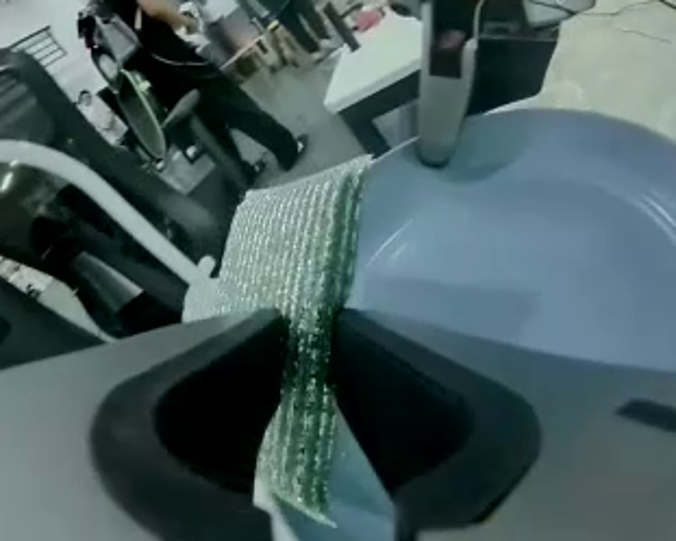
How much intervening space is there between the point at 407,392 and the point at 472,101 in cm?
19.7

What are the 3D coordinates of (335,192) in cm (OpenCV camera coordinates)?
(-0.1, -2.7, 11.2)

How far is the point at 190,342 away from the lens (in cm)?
8.3

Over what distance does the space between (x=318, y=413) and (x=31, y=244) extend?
778 millimetres

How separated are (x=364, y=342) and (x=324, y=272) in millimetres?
27

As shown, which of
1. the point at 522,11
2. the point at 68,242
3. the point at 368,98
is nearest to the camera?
the point at 522,11

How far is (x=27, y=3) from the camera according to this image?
3234mm

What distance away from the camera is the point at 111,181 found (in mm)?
546

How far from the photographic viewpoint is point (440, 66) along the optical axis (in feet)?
0.518

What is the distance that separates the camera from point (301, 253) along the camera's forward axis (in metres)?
0.114

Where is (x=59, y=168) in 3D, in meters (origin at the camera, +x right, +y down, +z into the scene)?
(-0.216, -0.063, 0.195)

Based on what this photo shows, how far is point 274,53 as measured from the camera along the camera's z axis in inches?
150.90

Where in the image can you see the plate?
(568, 259)

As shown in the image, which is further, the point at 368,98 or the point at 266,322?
the point at 368,98

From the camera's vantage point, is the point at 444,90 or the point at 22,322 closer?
the point at 444,90

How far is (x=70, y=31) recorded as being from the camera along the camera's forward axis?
3.829m

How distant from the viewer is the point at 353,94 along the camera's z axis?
720 mm
